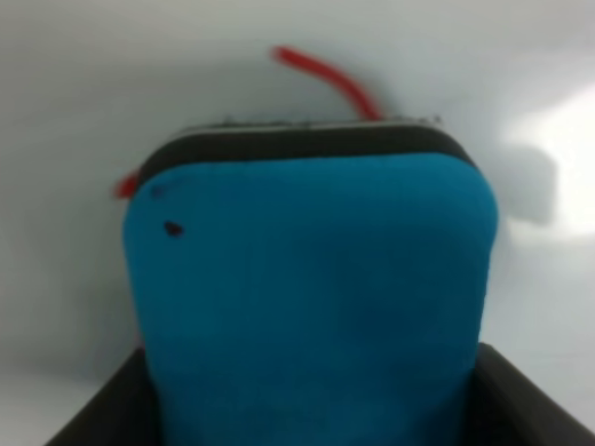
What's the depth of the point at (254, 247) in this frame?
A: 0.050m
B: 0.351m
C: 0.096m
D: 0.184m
C
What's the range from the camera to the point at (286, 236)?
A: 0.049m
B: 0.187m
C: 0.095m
C
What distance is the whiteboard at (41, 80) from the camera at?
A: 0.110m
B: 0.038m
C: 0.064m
A
